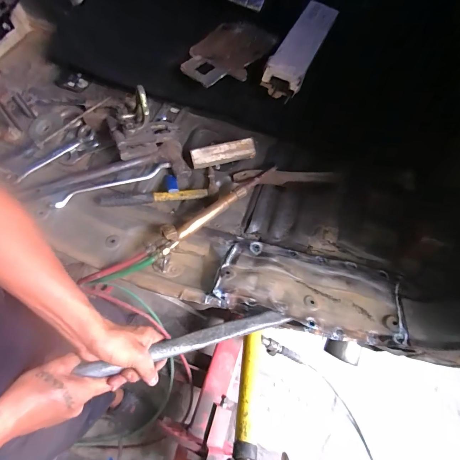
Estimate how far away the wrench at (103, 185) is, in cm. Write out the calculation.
Edges: (51, 204), (169, 165)
Real size parallel to the image plane ≈ 27.5 cm
Size in pixels = √((169 - 51)² + (204 - 165)²) = 124 px
Focal length ≈ 290 px
Distance = focal length · real size / size in pixels = 290 · 27.5 / 124 = 64.3 cm
